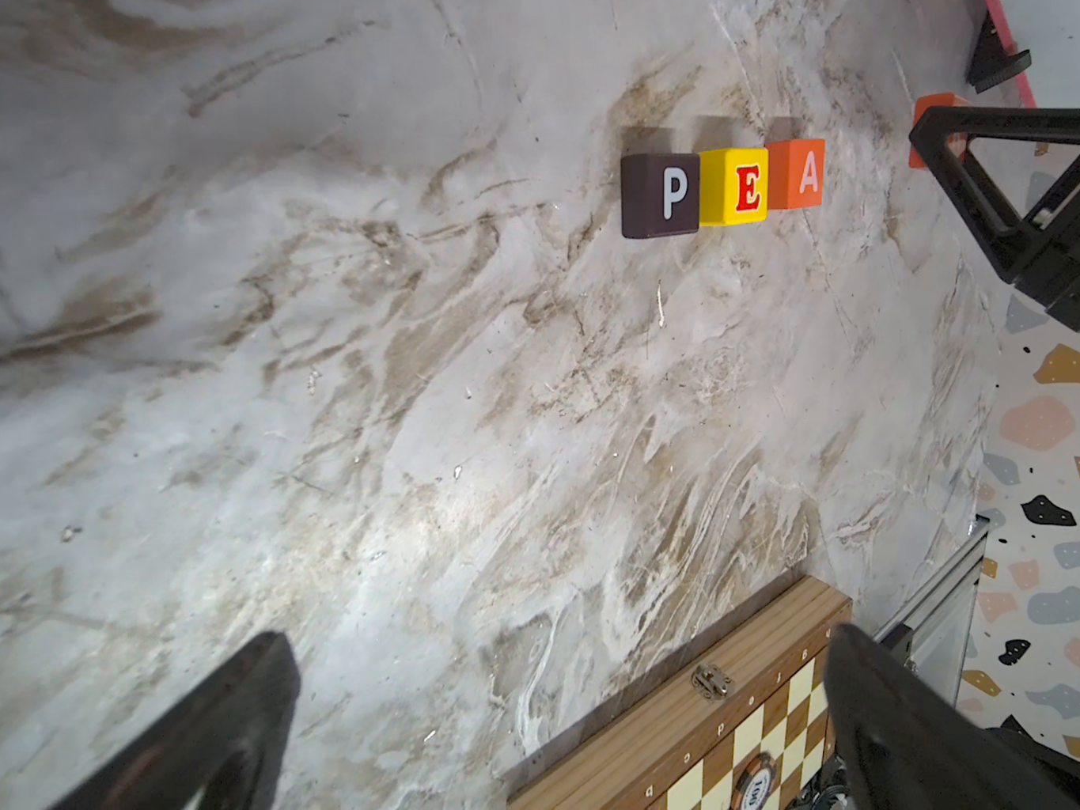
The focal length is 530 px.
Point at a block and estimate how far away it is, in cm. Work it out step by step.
Location: (661, 179)
Endpoints: (622, 196), (700, 196)
Apparent size = 700 − 622 = 78 px
Actual size ≈ 3.2 cm
Depth = focal length × actual size / apparent size = 530 × 3.2 / 78 = 21.7 cm
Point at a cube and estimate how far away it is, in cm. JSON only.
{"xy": [798, 159], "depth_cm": 25.1}
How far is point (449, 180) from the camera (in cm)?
17.0
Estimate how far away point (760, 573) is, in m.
0.328
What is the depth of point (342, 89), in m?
0.147
